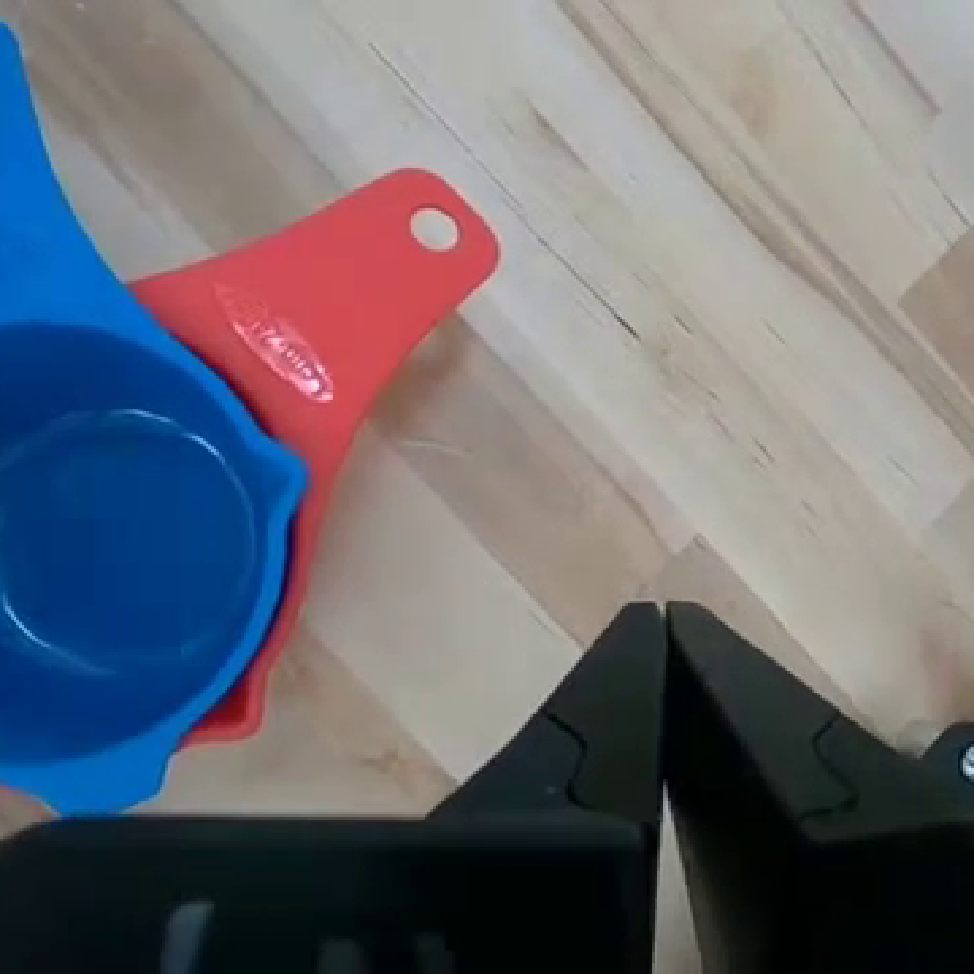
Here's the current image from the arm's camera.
(1) Along the approach axis only, how far from the fingertips to the blue cup at (33,501)? Tell me briefly.
Solution: The blue cup at (33,501): 7.8 cm.
(2) For alignment with the blue cup at (33,501), would you move the gripper left or right? Tell me briefly.
Solution: It's left for the blue cup at (33,501).
